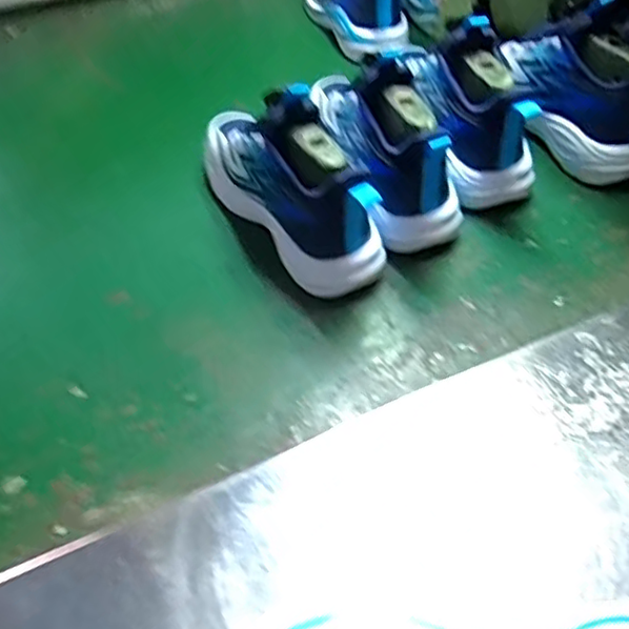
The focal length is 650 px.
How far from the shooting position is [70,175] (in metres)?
0.631

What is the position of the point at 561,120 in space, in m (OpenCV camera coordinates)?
(0.225, -0.177, 0.596)

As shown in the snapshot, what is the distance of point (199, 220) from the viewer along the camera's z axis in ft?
1.943

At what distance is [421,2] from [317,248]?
0.453 meters

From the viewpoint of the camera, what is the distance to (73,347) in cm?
49.5

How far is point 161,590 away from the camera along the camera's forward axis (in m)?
0.344

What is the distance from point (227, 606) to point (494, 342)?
0.268m

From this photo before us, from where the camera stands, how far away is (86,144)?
66.3cm

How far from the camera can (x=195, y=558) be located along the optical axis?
13.98 inches

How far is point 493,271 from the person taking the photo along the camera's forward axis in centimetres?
53.4

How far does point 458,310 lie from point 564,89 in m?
0.241

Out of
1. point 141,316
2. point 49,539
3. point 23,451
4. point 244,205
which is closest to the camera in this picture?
point 49,539

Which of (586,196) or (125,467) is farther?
(586,196)

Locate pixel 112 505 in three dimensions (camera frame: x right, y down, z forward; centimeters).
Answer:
(-12.7, 11.9, 40.8)

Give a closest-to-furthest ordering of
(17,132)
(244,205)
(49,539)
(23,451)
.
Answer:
(49,539), (23,451), (244,205), (17,132)

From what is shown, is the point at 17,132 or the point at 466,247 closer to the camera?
the point at 466,247

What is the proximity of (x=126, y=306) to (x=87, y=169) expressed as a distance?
0.623 feet

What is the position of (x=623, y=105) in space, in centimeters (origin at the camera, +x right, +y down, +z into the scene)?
(25.8, -17.4, 54.5)

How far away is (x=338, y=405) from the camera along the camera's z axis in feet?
1.490

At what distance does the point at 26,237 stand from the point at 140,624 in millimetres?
370

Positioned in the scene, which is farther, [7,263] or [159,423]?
[7,263]

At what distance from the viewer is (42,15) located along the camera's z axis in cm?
85.3
